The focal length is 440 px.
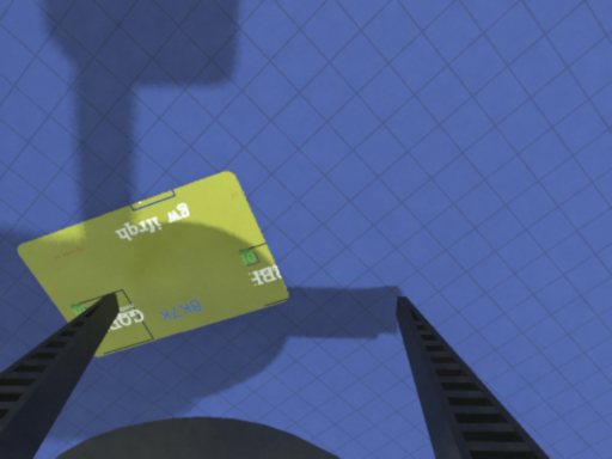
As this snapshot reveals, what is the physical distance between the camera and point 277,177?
0.472ft

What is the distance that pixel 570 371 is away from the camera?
0.576 feet

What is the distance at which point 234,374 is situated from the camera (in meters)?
0.180

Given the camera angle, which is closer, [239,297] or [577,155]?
[577,155]

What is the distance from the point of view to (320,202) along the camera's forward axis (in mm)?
147

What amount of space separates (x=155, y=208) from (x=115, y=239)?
2.0cm

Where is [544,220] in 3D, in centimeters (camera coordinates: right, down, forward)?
(8.1, -0.3, 14.8)

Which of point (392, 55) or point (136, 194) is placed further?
point (136, 194)

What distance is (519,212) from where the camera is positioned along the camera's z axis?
147 mm

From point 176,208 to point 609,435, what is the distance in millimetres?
206

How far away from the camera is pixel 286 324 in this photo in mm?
169

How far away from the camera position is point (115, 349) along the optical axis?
0.575 feet

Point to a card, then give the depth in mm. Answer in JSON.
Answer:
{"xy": [161, 263], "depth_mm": 158}

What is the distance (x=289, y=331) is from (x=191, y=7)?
0.380 feet

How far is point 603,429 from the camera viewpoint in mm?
189

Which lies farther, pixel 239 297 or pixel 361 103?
pixel 239 297

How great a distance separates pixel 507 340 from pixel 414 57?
0.113 meters

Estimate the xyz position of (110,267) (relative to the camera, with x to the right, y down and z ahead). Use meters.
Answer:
(-0.071, 0.014, 0.159)
